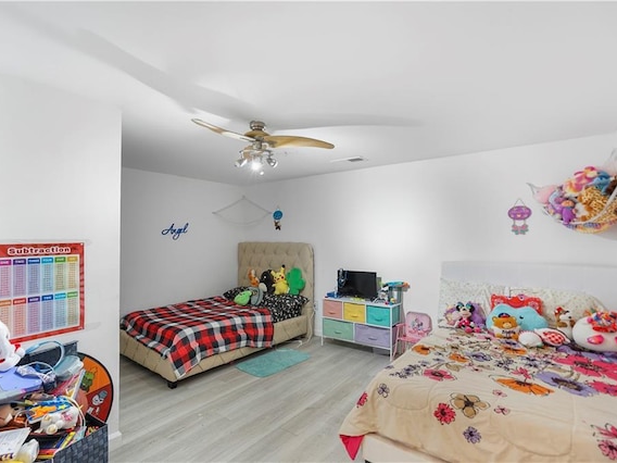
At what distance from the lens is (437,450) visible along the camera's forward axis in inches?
70.3

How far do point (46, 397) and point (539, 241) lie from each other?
402cm

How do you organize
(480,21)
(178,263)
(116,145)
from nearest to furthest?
(480,21) → (116,145) → (178,263)

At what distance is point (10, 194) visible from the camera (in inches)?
73.8

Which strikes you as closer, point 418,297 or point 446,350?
point 446,350

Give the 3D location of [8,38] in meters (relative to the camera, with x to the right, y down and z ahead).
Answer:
(-1.43, -0.92, 1.54)

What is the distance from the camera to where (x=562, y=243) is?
3090 millimetres

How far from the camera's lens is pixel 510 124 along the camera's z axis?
2638mm

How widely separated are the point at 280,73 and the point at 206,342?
288cm

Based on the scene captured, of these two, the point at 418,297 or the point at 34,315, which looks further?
the point at 418,297

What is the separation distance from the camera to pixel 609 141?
9.34 feet

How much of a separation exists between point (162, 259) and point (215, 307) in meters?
1.07

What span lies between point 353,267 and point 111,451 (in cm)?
322

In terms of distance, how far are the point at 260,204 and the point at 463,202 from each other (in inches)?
132

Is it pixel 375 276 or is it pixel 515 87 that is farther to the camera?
pixel 375 276

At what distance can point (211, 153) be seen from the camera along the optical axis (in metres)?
3.61

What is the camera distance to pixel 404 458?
1914mm

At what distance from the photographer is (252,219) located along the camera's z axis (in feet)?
19.1

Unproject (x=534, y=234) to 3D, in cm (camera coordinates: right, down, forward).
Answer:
(235, 3, 322)

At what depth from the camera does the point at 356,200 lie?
4523 mm

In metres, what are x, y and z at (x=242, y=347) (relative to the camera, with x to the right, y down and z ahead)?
(-0.80, 1.42, 3.89)

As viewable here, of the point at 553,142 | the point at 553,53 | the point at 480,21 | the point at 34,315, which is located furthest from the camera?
the point at 553,142

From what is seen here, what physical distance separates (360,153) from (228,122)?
1623 millimetres
